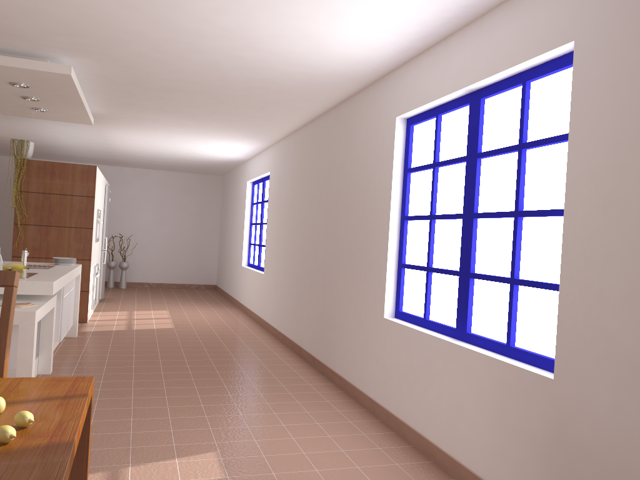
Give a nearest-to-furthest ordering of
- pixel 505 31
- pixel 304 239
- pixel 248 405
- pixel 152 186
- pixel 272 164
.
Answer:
1. pixel 505 31
2. pixel 248 405
3. pixel 304 239
4. pixel 272 164
5. pixel 152 186

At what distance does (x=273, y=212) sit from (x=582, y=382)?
5550mm

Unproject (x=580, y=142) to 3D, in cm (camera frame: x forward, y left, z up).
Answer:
(227, -107, 40)

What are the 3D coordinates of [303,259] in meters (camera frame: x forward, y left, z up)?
(5.94, 0.18, -0.20)

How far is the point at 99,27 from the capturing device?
351 cm

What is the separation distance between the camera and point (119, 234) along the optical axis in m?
11.6

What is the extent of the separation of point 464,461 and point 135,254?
9.95 m

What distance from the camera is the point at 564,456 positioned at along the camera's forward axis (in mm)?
2257

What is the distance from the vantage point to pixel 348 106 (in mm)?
4897

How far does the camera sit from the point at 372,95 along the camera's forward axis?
4.39 meters

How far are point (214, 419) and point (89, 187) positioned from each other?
4390 mm

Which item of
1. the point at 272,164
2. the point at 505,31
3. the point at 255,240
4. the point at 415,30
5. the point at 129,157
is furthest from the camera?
the point at 129,157

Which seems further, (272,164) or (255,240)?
(255,240)

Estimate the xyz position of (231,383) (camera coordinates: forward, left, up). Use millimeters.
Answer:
(4604, 735, -1191)

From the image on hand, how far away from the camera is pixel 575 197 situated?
2280mm

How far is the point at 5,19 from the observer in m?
3.48

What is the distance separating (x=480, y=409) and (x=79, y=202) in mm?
5817

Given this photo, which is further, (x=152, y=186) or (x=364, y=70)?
(x=152, y=186)

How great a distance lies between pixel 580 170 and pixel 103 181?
24.9 feet

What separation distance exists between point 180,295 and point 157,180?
2.68 m

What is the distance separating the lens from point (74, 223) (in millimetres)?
6963

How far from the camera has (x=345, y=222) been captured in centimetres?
480

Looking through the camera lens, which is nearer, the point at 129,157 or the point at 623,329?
the point at 623,329
